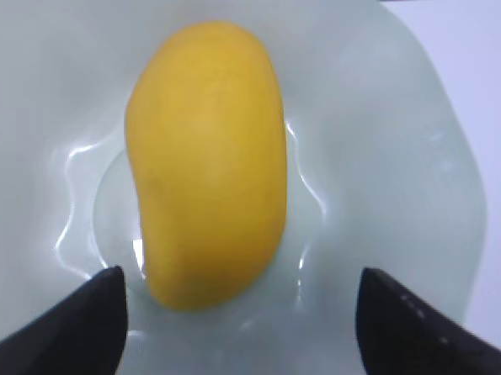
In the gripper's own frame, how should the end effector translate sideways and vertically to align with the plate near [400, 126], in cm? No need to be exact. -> right: 6 cm; up: 4 cm
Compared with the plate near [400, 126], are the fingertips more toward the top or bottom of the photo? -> bottom
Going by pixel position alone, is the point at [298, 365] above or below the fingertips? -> below
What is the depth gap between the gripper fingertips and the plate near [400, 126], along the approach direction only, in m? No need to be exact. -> 0.06 m
